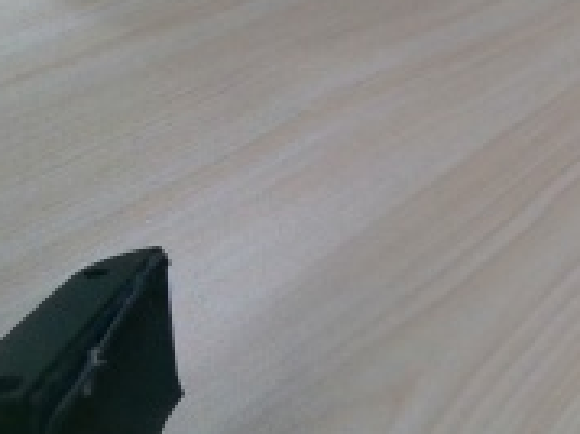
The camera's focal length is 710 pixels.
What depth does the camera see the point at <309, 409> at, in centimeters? 15.5 cm
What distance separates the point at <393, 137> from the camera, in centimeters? 20.6 cm
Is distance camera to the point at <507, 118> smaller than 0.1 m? no
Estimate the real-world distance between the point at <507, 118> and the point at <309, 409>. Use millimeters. 120 mm
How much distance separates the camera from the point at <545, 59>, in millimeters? 244 mm
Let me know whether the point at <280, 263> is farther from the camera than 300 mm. no
